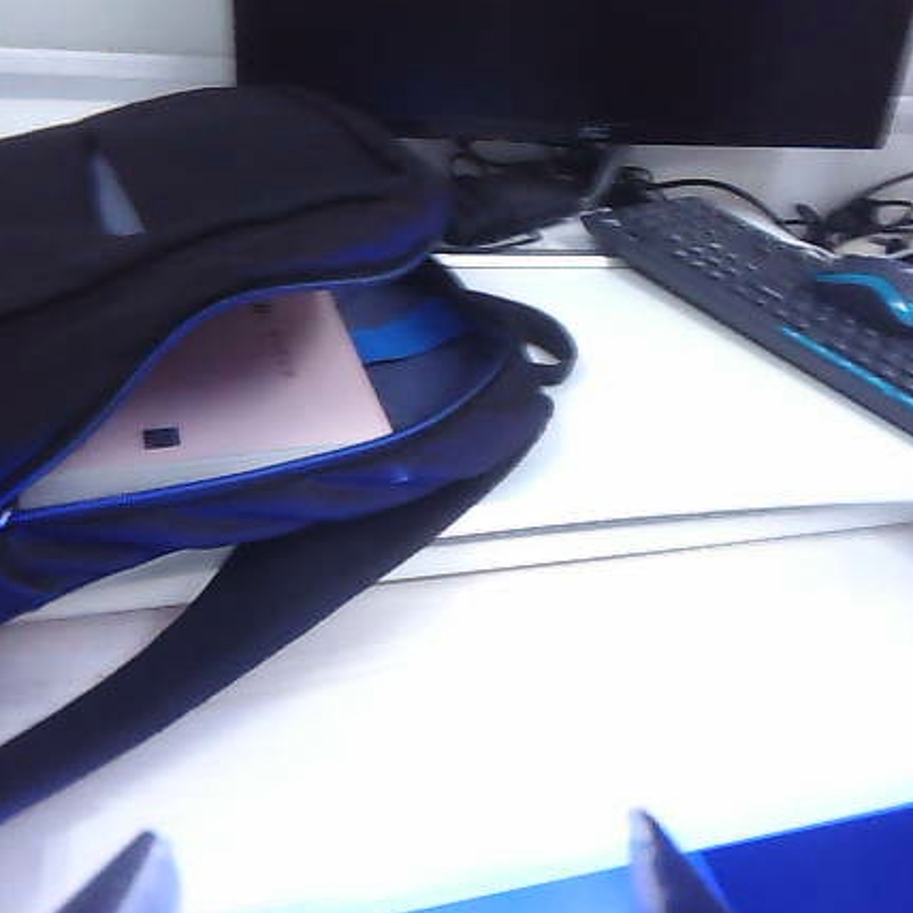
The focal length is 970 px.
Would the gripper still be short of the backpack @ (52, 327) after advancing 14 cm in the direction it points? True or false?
True.
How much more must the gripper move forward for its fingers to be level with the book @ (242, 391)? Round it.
Approximately 36 cm.
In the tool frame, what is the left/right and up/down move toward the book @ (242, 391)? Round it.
12 cm left, 12 cm down.
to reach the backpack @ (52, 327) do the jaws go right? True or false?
False.
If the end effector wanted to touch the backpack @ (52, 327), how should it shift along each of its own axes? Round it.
16 cm left, 5 cm down, 28 cm forward.
